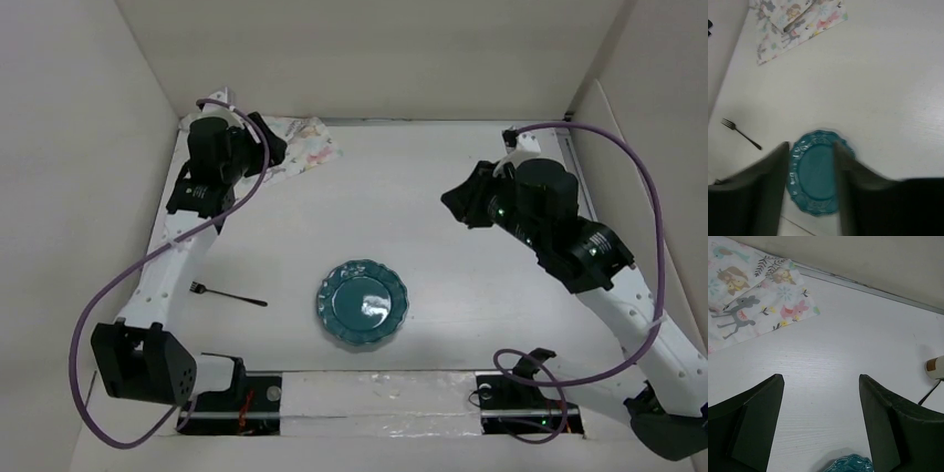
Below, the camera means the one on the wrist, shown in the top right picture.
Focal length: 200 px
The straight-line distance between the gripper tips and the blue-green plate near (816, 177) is 36 cm.
